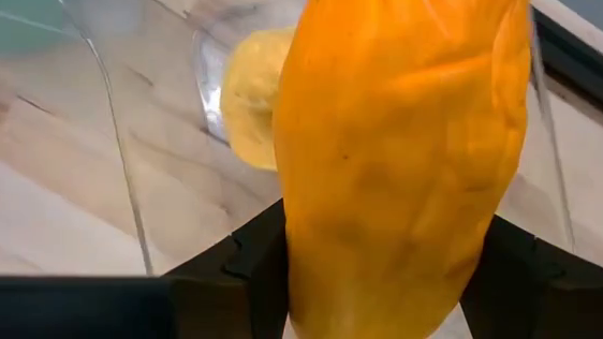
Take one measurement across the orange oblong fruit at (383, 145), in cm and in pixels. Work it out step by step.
True size ≈ 5.3 cm
Opposite edges: (275, 145), (521, 145)
Size in the image = 521 - 275 = 246 px
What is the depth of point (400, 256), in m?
0.07
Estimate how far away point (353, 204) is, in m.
0.07
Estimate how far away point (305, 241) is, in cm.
7.7
